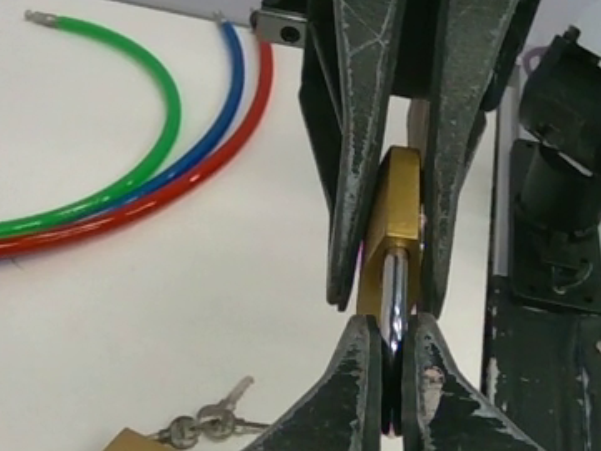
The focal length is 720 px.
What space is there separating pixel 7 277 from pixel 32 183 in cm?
9.2

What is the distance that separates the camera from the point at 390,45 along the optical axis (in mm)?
158

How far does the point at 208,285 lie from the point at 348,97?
13.35 inches

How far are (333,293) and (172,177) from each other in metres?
0.404

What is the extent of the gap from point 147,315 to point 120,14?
1.307 feet

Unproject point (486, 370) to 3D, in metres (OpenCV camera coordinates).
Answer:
(0.119, 0.093, 0.446)

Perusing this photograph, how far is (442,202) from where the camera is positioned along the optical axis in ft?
0.528

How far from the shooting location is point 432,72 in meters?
0.159

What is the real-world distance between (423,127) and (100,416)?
306 millimetres

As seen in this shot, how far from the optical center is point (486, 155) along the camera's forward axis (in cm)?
61.9

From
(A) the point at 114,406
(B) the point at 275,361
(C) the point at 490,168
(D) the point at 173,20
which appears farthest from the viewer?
(D) the point at 173,20

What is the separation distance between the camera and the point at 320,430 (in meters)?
0.086

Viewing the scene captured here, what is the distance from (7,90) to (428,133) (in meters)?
0.552

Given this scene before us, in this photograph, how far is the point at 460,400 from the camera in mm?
93

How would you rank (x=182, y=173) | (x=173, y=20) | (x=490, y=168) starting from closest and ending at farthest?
1. (x=182, y=173)
2. (x=490, y=168)
3. (x=173, y=20)

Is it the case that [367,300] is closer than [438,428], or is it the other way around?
[438,428]

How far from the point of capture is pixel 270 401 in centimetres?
42.1

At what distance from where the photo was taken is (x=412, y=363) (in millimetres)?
110

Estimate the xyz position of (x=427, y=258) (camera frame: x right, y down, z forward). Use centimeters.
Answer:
(2.9, 0.8, 15.9)

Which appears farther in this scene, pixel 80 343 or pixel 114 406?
pixel 80 343

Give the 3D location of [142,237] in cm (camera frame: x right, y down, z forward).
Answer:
(-10.6, 0.8, 51.6)

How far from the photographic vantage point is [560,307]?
48.0 cm

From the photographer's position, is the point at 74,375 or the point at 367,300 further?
the point at 74,375
